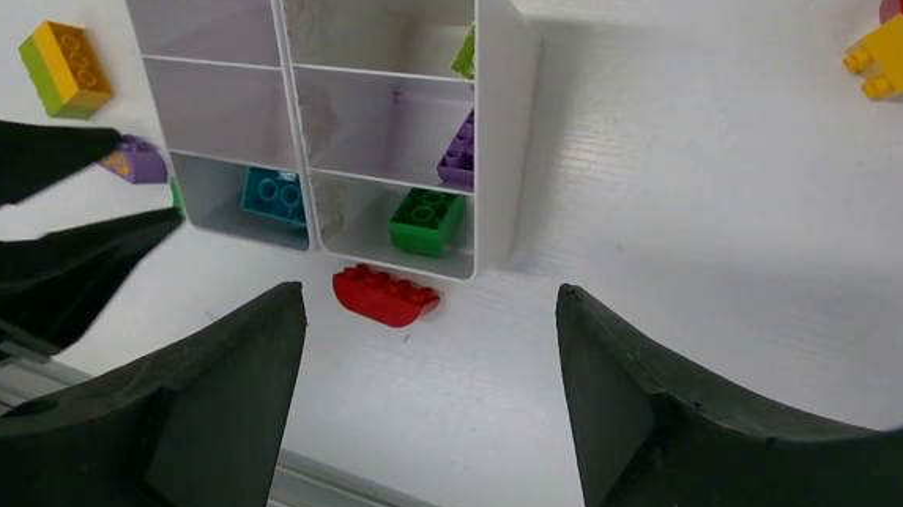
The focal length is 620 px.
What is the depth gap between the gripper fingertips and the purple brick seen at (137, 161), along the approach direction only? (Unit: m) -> 0.241 metres
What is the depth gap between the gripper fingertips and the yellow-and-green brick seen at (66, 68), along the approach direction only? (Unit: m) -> 0.300 metres
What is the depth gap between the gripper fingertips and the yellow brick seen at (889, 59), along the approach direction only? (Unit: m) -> 0.155 metres
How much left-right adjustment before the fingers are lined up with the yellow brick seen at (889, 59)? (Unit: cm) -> Right 20.4 centimetres
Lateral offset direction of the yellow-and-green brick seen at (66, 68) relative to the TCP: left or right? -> Left
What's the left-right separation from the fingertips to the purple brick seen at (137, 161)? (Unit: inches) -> Left 8.9 inches
